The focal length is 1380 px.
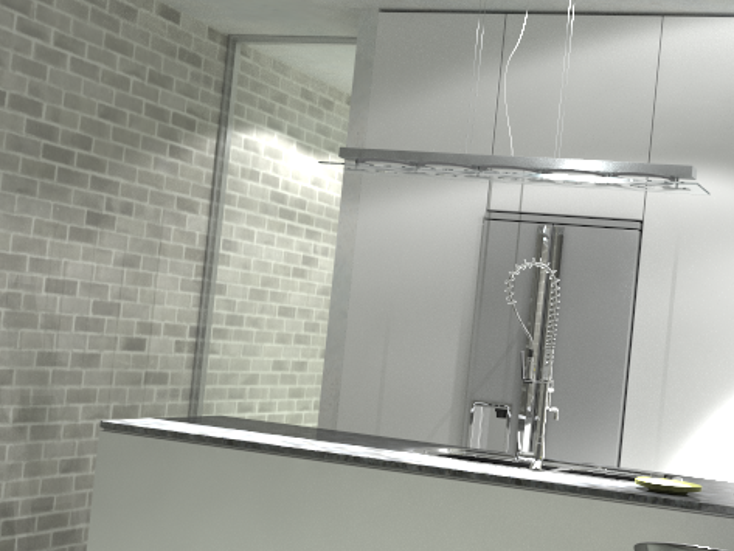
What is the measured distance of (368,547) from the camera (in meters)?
4.64

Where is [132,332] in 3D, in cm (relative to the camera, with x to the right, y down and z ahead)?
(-122, 30, 726)

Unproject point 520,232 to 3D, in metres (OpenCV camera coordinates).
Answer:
(0.72, -0.20, 6.45)

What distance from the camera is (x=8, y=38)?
6166 mm

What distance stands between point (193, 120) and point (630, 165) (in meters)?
3.28

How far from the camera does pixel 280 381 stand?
7.65 m

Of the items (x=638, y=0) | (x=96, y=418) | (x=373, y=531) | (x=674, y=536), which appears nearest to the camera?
(x=674, y=536)

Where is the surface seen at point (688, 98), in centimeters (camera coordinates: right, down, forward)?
(147, -81, 623)

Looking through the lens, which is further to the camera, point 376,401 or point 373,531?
point 376,401

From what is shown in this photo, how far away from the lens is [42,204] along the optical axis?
6.48m

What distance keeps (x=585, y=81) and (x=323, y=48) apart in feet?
5.99

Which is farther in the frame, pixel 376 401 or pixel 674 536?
pixel 376 401

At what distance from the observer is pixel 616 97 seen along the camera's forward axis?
6.36 metres

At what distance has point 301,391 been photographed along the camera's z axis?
7594mm

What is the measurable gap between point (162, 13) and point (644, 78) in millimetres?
2584

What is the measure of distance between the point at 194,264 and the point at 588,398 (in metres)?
2.58

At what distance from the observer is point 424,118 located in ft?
22.1

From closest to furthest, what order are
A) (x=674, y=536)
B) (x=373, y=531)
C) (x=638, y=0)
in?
(x=674, y=536), (x=373, y=531), (x=638, y=0)

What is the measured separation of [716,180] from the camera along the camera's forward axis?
6154 millimetres

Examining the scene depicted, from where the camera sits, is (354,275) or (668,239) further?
(354,275)

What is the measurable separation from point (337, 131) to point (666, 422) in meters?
2.57

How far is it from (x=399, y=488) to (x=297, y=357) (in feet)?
10.0

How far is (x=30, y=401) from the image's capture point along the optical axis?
6.51m
